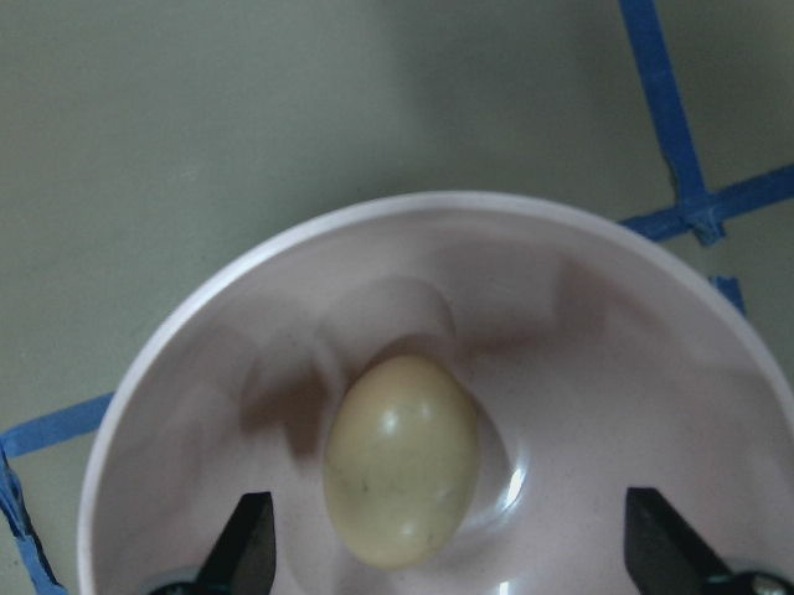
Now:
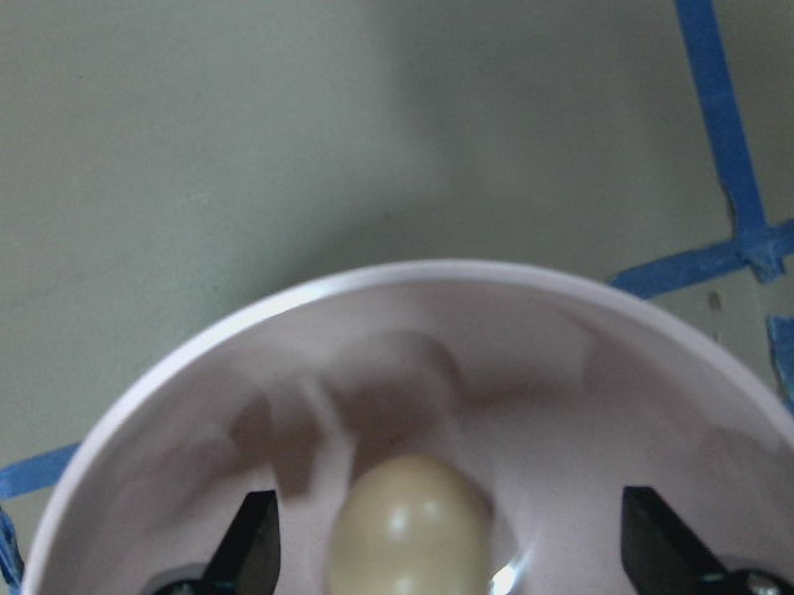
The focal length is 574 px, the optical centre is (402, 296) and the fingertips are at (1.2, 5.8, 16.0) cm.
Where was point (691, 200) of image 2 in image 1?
[636, 170]
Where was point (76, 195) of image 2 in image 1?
[75, 175]
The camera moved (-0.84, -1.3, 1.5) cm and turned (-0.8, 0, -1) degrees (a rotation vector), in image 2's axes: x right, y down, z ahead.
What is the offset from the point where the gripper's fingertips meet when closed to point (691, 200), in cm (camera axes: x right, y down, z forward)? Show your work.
Match in image 1: (636, 170)
Lens distortion: small
With the camera's turn undone = (636, 170) rotated by (0.8, 0, 1) degrees = (639, 166)
Disparity in x = 639 - 691 = -52 px
Pixels from centre = 639 - 402 = 237 px
Depth = (focal length * move right - pixels from centre * move ahead) / disparity = (574 * (-0.84) - 237 * 1.5) / (-52) = (-482.16 - 355.5) / (-52) = -837.66 / (-52) = 16.1 cm
Right of the camera = (x - centre x) * depth / focal length = (691 - 402) * 16.1 / 574 = 8.1 cm
Down from the camera = (y - centre y) * depth / focal length = (200 - 296) * 16.1 / 574 = -2.7 cm
Offset = (right, down, depth) - fingertips = (8.1, -2.7, 16.1) - (1.2, 5.8, 16.0) = (6.9, -8.5, 0.1) cm
Between the fingers? no
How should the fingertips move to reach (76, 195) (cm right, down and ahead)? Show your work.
Match in image 1: (75, 175)
Lens distortion: small
With the camera's turn undone = (75, 175) rotated by (0.8, 0, 1) degrees = (76, 161)
Disparity in y = 161 - 195 = -34 px
Pixels from centre = 161 - 296 = -135 px
Depth = (focal length * move down - pixels from centre * move ahead) / disparity = (574 * (-1.3) - (-135) * 1.5) / (-34) = (-746.2 - (-202.5)) / (-34) = -543.7 / (-34) = 16.0 cm
Right of the camera = (x - centre x) * depth / focal length = (76 - 402) * 16.0 / 574 = -9.1 cm
Down from the camera = (y - centre y) * depth / focal length = (195 - 296) * 16.0 / 574 = -2.8 cm
Offset = (right, down, depth) - fingertips = (-9.1, -2.8, 16.0) - (1.2, 5.8, 16.0) = (-10.3, -8.6, 0.0) cm
Between the fingers? no
